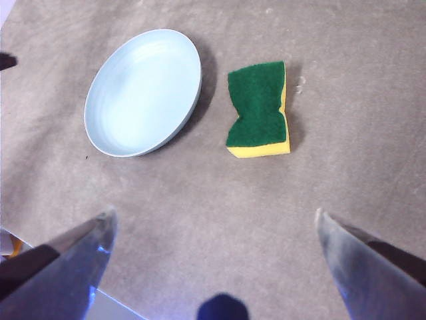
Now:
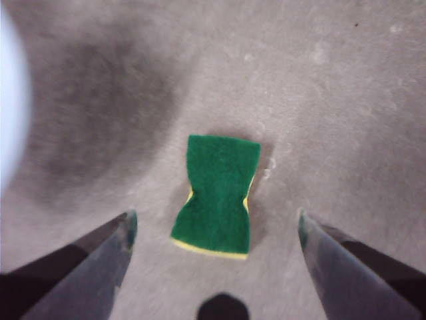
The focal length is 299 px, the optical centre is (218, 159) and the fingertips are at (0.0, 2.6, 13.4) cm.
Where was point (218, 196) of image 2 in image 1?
[256, 107]
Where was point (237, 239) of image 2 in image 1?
[274, 131]
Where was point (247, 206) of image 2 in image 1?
[283, 112]
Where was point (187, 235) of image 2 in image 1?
[237, 140]
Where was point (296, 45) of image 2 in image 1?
out of view
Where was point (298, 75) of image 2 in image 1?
[312, 7]
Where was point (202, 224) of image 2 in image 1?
[247, 129]
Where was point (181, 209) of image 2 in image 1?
[231, 127]
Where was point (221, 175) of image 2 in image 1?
[255, 92]
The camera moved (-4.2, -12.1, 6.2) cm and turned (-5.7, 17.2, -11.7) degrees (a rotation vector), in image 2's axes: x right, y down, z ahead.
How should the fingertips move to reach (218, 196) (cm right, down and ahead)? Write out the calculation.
Same point in image 1: (256, 107)
Lens distortion: small
With the camera's turn undone = (256, 107) rotated by (5.7, -17.2, 11.7) degrees = (179, 75)
Parallax in y = 75 - 196 = -121 px
Pixels from centre = 75 - 159 = -84 px
Depth = (focal length * move down - pixels from centre * move ahead) / parallax = (299 * (-12.1) - (-84) * 6.2) / (-121) = (-3617.9 - (-520.8)) / (-121) = -3097.1 / (-121) = 25.6 cm
Right of the camera = (x - centre x) * depth / focal length = (218 - 218) * 25.6 / 299 = 0.0 cm
Down from the camera = (y - centre y) * depth / focal length = (196 - 159) * 25.6 / 299 = 3.2 cm
From the fingertips = (right, down, depth) - fingertips = (0.0, 3.2, 25.6) - (0.0, 2.6, 13.4) = (0.0, 0.6, 12.2) cm
Between the fingers? no
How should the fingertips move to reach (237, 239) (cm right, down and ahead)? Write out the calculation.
Same point in image 1: (274, 131)
Lens distortion: small
With the camera's turn undone = (274, 131) rotated by (5.7, -17.2, 11.7) degrees = (192, 104)
Parallax in y = 104 - 239 = -135 px
Pixels from centre = 104 - 159 = -55 px
Depth = (focal length * move down - pixels from centre * move ahead) / parallax = (299 * (-12.1) - (-55) * 6.2) / (-135) = (-3617.9 - (-341)) / (-135) = -3276.9 / (-135) = 24.3 cm
Right of the camera = (x - centre x) * depth / focal length = (237 - 218) * 24.3 / 299 = 1.5 cm
Down from the camera = (y - centre y) * depth / focal length = (239 - 159) * 24.3 / 299 = 6.5 cm
From the fingertips = (right, down, depth) - fingertips = (1.5, 6.5, 24.3) - (0.0, 2.6, 13.4) = (1.5, 3.9, 10.9) cm
Between the fingers? no
